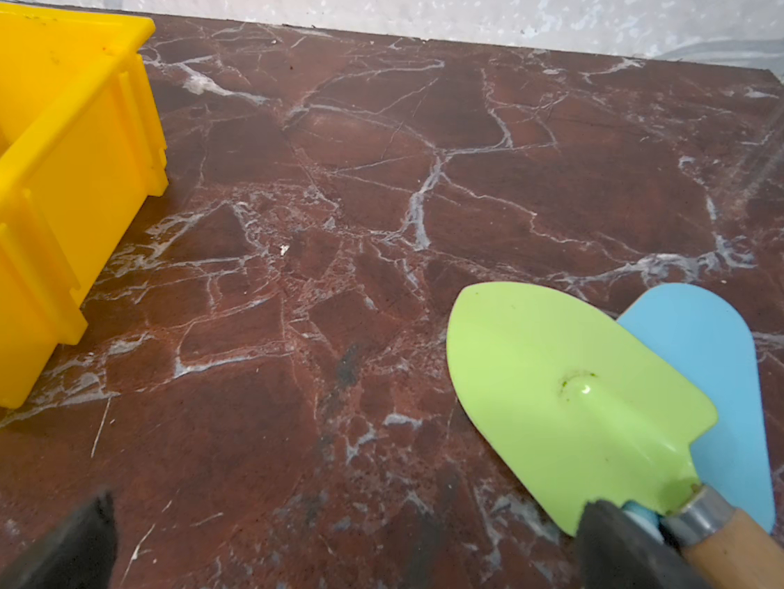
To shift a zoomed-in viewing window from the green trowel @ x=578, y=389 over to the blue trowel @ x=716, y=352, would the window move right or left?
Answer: right
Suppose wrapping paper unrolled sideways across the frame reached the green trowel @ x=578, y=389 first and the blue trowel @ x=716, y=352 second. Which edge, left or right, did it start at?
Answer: left
